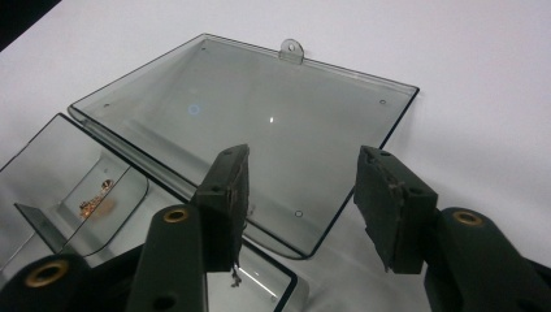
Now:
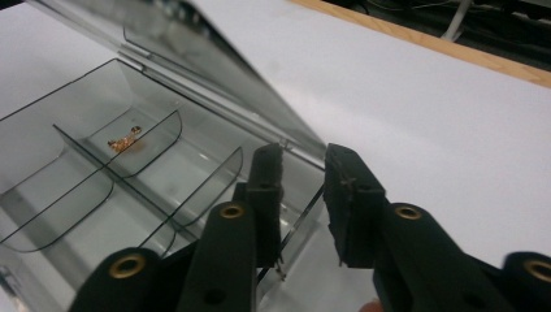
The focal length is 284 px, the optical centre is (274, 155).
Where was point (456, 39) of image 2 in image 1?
out of view
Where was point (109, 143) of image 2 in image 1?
[81, 206]
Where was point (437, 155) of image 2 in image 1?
[483, 163]
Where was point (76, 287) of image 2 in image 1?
out of view
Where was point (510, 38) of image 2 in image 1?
out of view
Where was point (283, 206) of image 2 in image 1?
[268, 271]
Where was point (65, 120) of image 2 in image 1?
[27, 194]
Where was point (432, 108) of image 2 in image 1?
[473, 84]
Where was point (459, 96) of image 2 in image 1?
[519, 54]
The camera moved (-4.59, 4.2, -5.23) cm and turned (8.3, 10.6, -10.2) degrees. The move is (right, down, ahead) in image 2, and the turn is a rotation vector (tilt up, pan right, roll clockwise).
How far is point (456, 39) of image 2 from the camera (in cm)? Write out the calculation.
In image 1: out of view, so can't triangulate
Estimated depth ≈ 148.4 cm
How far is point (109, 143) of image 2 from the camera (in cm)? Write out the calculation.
In image 1: (81, 206)
Lens distortion: small
Corrected for the turn = (81, 206) rotated by (-8.3, -10.6, 10.2) degrees = (-28, 214)
Disparity in x = -28 - 109 = -137 px
Pixels from centre = -28 - 274 = -302 px
Depth = (focal length · move right - pixels from centre · move ahead) / disparity = (284 · (-4.59) - (-302) · (-5.23)) / (-137) = (-1303.56 - 1579.46) / (-137) = -2883.02 / (-137) = 21.0 cm
